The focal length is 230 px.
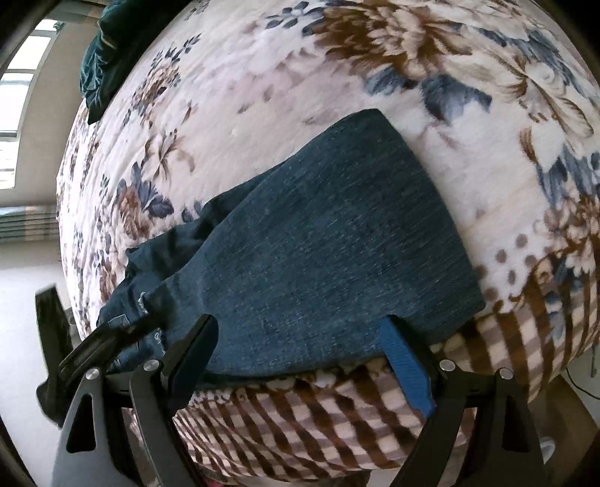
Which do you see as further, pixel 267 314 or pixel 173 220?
pixel 173 220

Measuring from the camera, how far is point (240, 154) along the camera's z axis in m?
0.192

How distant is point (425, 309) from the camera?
118 mm

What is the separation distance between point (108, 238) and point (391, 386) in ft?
1.671

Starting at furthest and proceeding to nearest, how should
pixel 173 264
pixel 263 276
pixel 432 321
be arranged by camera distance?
1. pixel 173 264
2. pixel 263 276
3. pixel 432 321

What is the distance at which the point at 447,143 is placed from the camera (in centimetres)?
12.4

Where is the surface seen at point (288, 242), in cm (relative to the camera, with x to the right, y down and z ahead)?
(-0.7, -0.8, 15.2)

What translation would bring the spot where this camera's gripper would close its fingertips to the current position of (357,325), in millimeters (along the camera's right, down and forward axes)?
(36, 8, 7)

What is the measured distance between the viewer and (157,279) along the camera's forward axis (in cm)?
24.0

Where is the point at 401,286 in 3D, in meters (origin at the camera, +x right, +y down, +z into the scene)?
(0.060, 0.018, 0.124)

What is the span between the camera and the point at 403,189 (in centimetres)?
12.0

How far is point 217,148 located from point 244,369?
0.689ft

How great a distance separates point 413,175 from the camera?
11.8 cm

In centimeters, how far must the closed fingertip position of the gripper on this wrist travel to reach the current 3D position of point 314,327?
2.5

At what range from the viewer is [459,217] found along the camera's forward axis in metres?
0.127

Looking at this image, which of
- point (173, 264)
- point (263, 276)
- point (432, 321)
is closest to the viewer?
point (432, 321)

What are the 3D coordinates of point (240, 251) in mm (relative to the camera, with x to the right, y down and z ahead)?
(-43, -3, 168)

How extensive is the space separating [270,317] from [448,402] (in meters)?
0.131

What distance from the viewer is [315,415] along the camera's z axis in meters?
0.174

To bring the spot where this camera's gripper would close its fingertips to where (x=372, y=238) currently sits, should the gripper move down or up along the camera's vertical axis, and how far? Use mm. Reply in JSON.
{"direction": "up", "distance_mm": 46}

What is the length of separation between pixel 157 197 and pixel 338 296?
0.828 feet

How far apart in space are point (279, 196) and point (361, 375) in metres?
0.147

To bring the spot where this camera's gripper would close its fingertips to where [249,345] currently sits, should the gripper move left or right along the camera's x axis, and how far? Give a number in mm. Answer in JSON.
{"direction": "left", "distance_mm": 41}

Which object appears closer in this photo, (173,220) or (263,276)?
(263,276)

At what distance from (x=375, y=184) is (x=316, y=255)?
0.057 metres

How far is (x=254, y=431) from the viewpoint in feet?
0.676

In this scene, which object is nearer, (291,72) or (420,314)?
(420,314)
